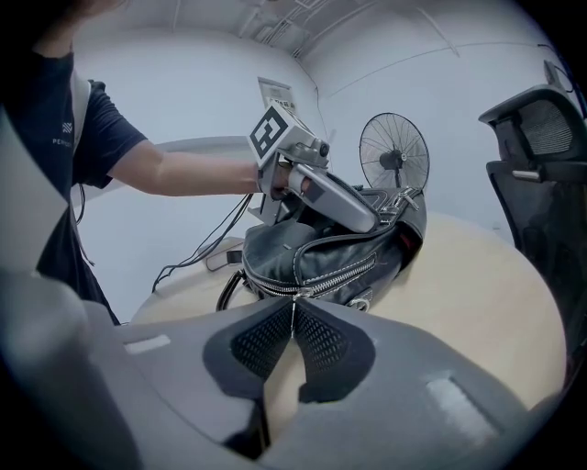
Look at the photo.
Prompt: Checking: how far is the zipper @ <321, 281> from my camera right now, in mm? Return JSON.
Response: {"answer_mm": 131}

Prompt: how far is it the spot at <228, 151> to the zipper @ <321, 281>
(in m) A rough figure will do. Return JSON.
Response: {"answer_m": 1.21}

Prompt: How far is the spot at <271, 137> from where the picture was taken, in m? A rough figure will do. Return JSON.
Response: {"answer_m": 0.15}

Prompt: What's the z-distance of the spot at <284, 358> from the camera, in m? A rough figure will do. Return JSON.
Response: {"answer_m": 0.12}

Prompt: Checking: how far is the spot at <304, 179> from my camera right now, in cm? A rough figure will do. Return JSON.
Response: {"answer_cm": 15}

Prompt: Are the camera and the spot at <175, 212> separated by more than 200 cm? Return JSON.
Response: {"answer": false}

